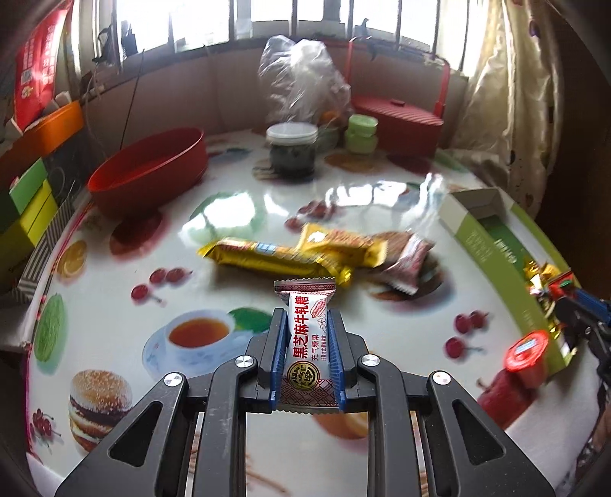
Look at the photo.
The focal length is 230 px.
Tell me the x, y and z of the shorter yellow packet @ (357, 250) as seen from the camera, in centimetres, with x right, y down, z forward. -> (4.7, -0.5, 20.0)
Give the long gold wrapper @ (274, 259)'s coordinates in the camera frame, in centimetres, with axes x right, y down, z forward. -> (-2.3, 0.3, 18.9)
